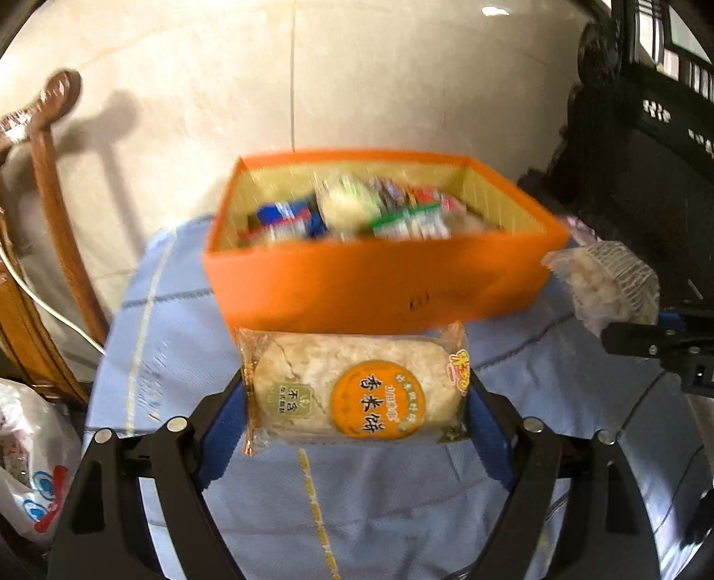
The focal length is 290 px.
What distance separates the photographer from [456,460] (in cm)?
16.8

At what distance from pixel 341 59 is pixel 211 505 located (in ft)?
1.59

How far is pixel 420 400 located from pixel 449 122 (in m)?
0.44

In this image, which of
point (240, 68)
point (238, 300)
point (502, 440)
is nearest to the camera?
point (502, 440)

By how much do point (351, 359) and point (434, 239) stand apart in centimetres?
12.4

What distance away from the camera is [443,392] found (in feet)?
0.30

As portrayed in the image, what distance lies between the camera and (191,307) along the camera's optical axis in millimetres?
261

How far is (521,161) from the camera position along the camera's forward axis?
1.471ft

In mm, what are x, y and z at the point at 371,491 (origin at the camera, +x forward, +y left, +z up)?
(154, -10, -133)

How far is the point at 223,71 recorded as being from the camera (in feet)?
0.85

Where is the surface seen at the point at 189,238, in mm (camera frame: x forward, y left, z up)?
(347, 237, 74)

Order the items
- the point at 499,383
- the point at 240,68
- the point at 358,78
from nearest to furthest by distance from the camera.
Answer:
the point at 499,383 → the point at 240,68 → the point at 358,78

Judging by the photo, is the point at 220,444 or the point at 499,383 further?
the point at 499,383

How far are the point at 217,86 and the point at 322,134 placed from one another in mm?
169

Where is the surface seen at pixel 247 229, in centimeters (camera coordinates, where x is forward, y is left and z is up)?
(26.7, 11.0, 6.1)

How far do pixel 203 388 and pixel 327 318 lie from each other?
119 millimetres

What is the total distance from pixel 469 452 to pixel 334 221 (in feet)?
0.77

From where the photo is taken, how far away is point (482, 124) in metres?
0.39

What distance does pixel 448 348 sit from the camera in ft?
0.33

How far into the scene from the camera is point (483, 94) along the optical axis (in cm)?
34.8

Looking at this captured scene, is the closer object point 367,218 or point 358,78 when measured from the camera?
point 367,218

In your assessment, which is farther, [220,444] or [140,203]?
[140,203]

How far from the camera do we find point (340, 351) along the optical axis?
0.10 metres
